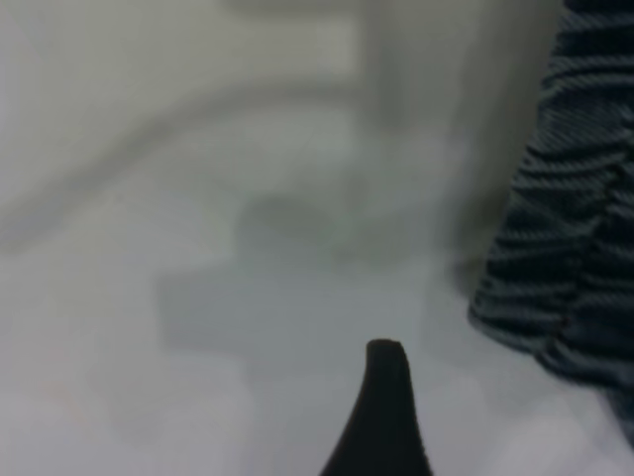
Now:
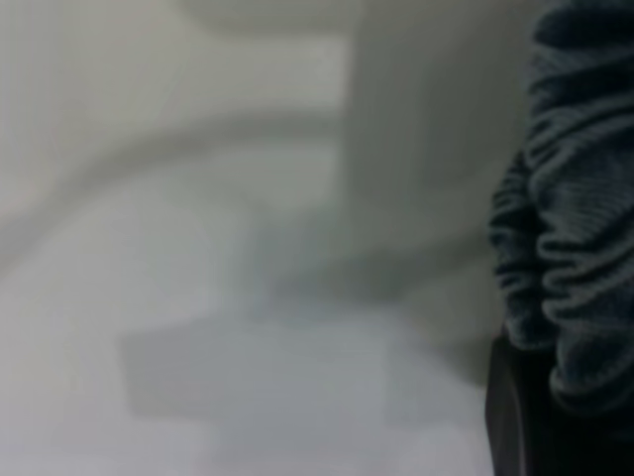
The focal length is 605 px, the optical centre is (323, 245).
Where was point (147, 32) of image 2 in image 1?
out of view
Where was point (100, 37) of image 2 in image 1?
out of view
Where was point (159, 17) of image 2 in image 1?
out of view
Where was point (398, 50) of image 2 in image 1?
out of view
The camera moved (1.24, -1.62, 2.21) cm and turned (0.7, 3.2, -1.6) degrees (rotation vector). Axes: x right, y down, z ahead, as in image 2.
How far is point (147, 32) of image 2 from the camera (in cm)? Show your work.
Match in image 1: out of view, so can't triangulate
Estimated depth: about 10.7 cm
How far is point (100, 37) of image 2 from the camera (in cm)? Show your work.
Match in image 1: out of view, so can't triangulate
Estimated depth: about 10.6 cm
